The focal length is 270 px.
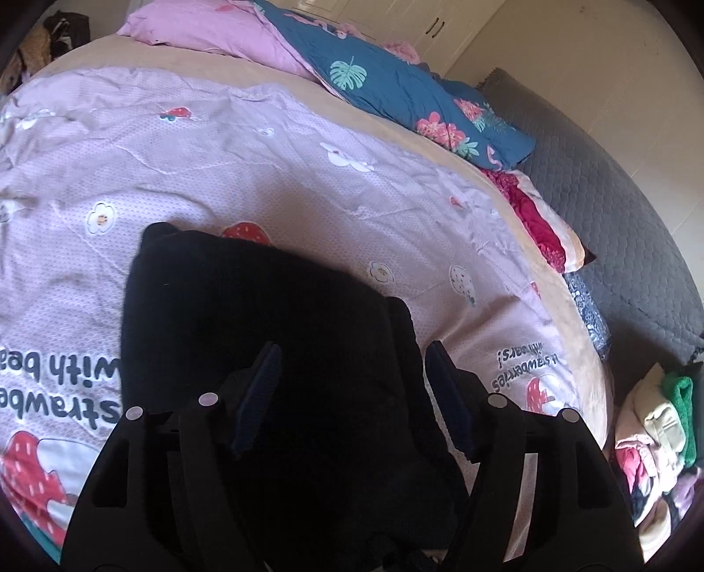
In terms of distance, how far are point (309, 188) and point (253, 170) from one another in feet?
0.245

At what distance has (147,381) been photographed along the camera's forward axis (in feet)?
0.396

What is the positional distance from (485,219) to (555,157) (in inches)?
41.29

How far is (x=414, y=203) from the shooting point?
0.422 metres

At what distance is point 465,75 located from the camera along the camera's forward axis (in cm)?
184.4

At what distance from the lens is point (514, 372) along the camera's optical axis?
32.1cm

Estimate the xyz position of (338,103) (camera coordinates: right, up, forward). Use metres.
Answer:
(-0.037, 0.490, 0.637)

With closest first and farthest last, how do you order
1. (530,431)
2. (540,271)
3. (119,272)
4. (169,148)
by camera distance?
1. (530,431)
2. (119,272)
3. (169,148)
4. (540,271)

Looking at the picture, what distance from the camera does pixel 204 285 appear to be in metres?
0.175

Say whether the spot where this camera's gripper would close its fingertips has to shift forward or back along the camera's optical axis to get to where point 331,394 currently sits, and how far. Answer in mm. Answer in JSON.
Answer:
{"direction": "forward", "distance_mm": 50}

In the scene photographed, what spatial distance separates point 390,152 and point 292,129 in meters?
0.211

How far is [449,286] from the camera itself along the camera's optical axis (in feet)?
1.150

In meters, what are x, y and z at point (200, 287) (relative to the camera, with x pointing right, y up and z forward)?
(-0.108, -0.005, 0.173)

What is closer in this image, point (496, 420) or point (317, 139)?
point (496, 420)

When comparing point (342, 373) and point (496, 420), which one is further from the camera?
point (342, 373)

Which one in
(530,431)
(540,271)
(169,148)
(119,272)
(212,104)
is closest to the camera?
(530,431)

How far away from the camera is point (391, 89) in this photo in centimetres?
67.0

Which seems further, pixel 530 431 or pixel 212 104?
pixel 212 104

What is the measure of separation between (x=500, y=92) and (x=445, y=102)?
1.135m

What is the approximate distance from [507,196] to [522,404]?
3.152 ft

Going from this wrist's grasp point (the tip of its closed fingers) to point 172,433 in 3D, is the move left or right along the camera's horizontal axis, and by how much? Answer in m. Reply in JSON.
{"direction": "left", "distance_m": 0.054}

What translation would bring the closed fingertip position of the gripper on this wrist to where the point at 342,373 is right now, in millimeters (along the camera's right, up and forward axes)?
(-6, -34, 63)

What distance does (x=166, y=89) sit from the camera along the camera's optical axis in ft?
0.926

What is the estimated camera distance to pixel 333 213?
323mm

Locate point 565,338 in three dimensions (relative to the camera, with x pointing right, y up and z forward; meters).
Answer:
(0.537, -0.144, 0.513)

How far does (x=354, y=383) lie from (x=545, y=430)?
14.9 cm

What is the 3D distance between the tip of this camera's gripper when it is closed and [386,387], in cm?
9.0
